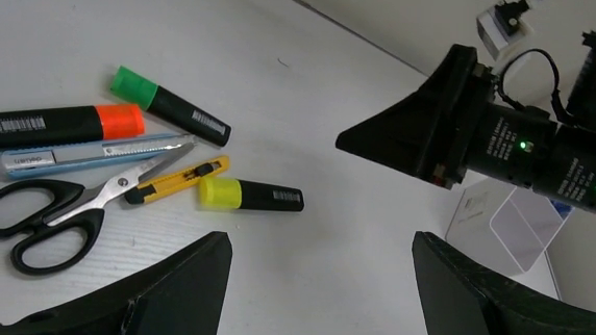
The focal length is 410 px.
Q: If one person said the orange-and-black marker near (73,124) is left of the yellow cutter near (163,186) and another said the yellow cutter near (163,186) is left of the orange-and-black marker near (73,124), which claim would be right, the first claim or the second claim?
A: the first claim
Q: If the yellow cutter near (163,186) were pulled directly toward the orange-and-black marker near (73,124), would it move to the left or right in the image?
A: left
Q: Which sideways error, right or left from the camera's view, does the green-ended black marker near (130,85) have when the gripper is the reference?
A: left
